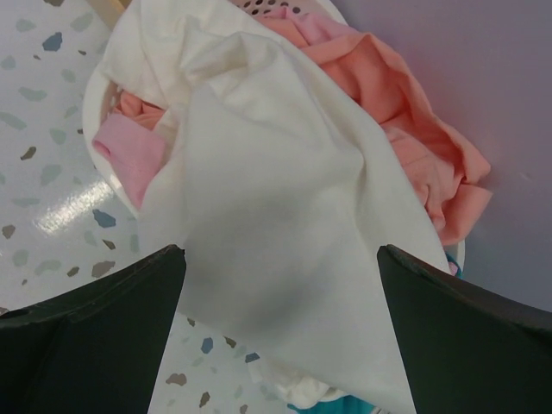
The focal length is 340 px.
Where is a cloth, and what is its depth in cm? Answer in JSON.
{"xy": [282, 189], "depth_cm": 18.1}
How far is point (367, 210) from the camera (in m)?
0.200
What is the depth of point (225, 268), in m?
0.184
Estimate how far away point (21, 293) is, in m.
0.275
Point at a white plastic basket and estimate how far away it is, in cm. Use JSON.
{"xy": [102, 94], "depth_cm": 22.1}
